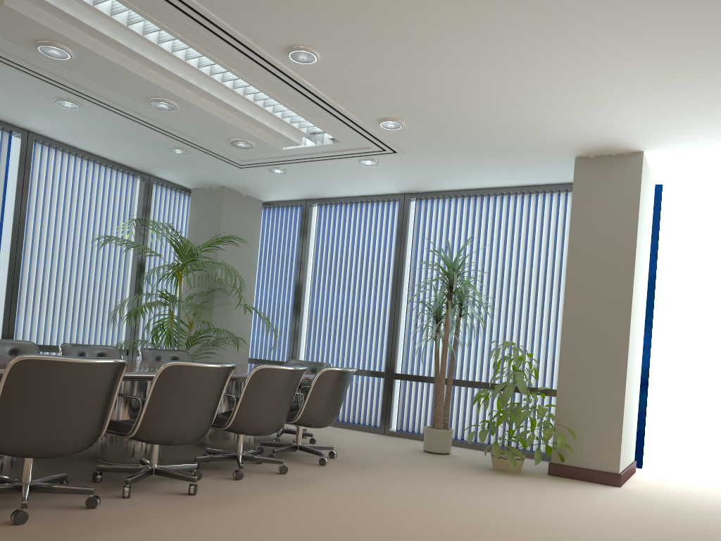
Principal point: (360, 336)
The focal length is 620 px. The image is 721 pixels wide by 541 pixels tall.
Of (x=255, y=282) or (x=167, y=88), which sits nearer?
(x=167, y=88)

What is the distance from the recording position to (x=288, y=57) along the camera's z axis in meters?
4.36

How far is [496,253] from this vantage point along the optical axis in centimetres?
725

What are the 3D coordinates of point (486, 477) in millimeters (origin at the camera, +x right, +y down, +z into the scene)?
(1110, 1242, 5483)

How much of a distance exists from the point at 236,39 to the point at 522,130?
8.37 ft

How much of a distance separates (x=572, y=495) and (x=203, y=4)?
14.5ft

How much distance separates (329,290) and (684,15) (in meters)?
5.61

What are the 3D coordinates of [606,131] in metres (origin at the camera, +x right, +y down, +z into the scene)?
(2.08, -1.73, 5.25)

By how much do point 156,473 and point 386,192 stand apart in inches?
194

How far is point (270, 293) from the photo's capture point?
8.99 metres

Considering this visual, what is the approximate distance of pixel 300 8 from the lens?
3.76 m

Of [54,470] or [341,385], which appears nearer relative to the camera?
[54,470]

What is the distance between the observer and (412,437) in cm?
754

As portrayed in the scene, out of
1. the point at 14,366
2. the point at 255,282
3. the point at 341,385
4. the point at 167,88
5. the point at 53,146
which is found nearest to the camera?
the point at 14,366

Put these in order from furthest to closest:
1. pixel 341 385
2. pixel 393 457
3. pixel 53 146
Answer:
1. pixel 53 146
2. pixel 393 457
3. pixel 341 385

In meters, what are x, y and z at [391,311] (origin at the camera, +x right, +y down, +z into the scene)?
(0.38, -0.31, 7.80)

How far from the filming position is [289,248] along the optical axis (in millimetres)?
8870

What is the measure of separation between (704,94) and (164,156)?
214 inches

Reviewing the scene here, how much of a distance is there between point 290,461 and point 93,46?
138 inches

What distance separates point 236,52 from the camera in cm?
436

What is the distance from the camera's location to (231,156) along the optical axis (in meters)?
6.87

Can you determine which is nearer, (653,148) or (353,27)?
(353,27)

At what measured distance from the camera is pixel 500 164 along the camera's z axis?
636cm
